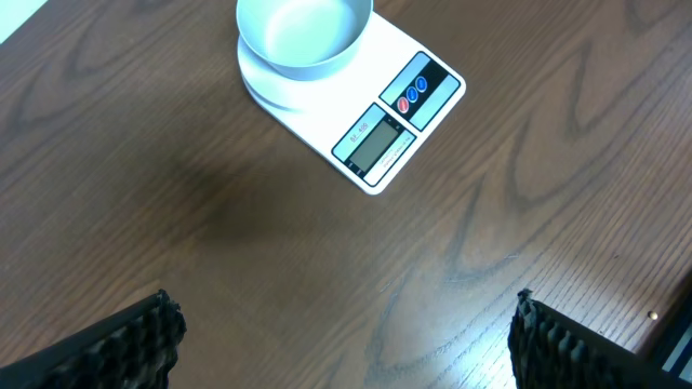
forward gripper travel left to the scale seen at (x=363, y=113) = 273 mm
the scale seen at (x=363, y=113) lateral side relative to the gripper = right
